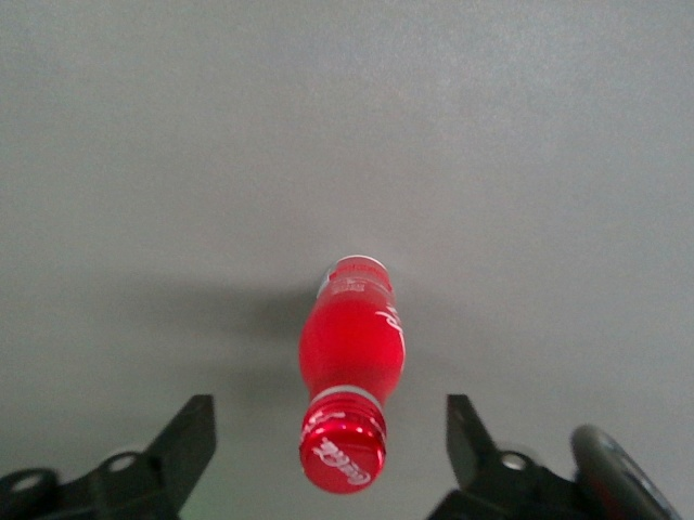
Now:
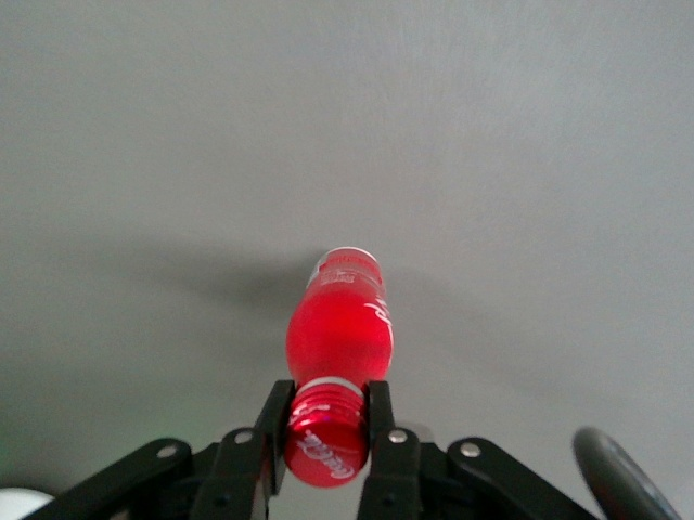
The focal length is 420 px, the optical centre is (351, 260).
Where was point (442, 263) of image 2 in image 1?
[452, 248]
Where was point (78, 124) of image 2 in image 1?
[6, 129]
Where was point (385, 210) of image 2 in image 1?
[375, 191]
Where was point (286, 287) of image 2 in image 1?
[269, 297]
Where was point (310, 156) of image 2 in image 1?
[278, 136]
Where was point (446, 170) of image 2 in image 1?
[442, 134]
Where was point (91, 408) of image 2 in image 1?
[60, 464]
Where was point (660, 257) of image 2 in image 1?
out of view
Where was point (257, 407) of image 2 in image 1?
[252, 444]
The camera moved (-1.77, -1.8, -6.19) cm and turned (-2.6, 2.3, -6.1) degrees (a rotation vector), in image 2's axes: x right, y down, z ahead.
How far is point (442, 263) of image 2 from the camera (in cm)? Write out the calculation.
Match in image 1: (452, 248)
Lens distortion: small
Corrected for the turn = (452, 248) rotated by (2.6, -2.3, 6.1) degrees = (436, 239)
Disparity in y = 239 − 263 = -24 px
Pixels from centre = 239 − 260 = -21 px
Depth = (focal length × move down − pixels from centre × move ahead) ÷ disparity = (420 × (-1.8) − (-21) × (-6.19)) ÷ (-24) = (-756 − 129.99) ÷ (-24) = -885.99 ÷ (-24) = 36.9 cm
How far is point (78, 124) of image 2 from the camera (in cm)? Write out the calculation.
Match in image 1: (6, 129)
Lens distortion: small
Corrected for the turn = (6, 129) rotated by (2.6, -2.3, 6.1) degrees = (-12, 64)
Disparity in x = -12 − 78 = -90 px
Pixels from centre = -12 − 351 = -363 px
Depth = (focal length × move right − pixels from centre × move ahead) ÷ disparity = (420 × (-1.77) − (-363) × (-6.19)) ÷ (-90) = (-743.4 − 2246.97) ÷ (-90) = -2990.37 ÷ (-90) = 33.2 cm
